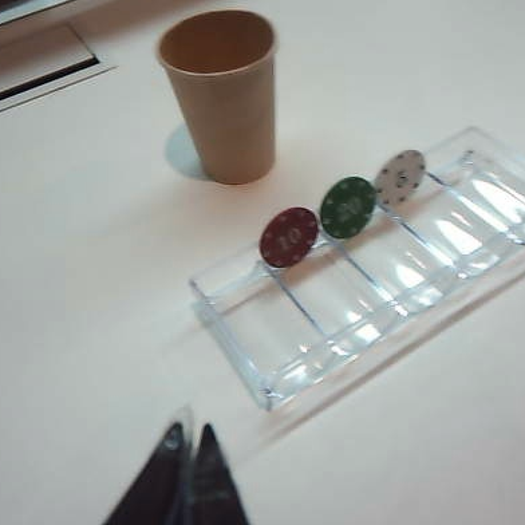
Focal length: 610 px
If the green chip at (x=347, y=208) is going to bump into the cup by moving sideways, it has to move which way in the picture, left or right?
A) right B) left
B) left
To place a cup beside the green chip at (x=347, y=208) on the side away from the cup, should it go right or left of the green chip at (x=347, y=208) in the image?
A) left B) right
B) right
